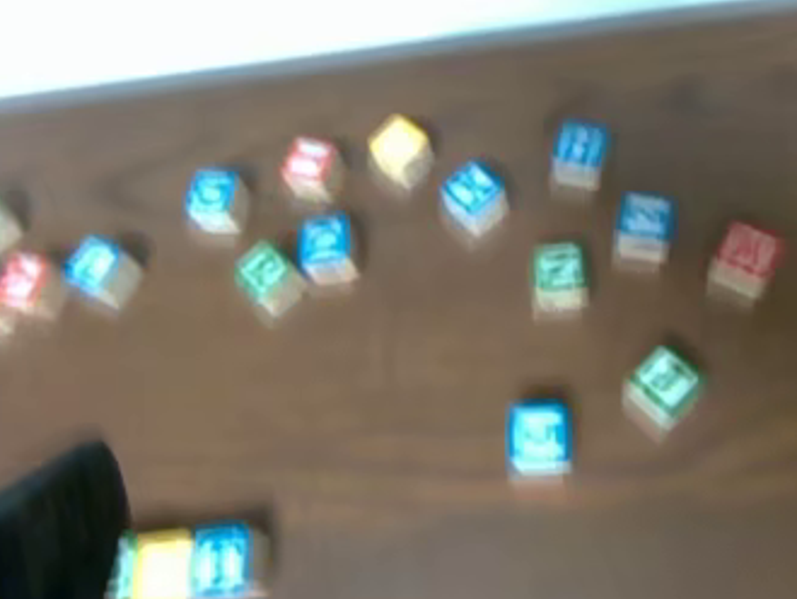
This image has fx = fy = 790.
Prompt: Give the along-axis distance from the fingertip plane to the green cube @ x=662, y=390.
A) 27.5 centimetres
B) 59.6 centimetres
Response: A) 27.5 centimetres

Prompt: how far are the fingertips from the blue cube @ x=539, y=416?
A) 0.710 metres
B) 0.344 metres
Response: B) 0.344 metres

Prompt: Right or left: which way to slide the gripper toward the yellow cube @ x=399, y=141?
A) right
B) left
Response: B) left

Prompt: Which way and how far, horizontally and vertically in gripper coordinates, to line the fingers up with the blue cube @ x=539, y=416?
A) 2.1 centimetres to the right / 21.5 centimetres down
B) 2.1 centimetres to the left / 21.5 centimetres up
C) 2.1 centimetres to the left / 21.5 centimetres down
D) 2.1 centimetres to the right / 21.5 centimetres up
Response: A) 2.1 centimetres to the right / 21.5 centimetres down

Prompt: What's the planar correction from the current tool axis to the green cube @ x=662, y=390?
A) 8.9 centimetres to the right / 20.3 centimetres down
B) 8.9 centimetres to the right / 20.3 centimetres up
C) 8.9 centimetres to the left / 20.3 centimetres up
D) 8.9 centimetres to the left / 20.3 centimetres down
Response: A) 8.9 centimetres to the right / 20.3 centimetres down

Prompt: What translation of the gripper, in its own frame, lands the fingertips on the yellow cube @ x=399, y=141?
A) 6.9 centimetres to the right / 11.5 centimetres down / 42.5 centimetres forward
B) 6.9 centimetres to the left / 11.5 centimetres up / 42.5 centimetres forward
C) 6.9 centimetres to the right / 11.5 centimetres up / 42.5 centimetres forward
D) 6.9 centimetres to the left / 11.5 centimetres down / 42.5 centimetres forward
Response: D) 6.9 centimetres to the left / 11.5 centimetres down / 42.5 centimetres forward

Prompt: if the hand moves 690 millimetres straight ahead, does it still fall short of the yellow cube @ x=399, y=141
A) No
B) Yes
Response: A) No

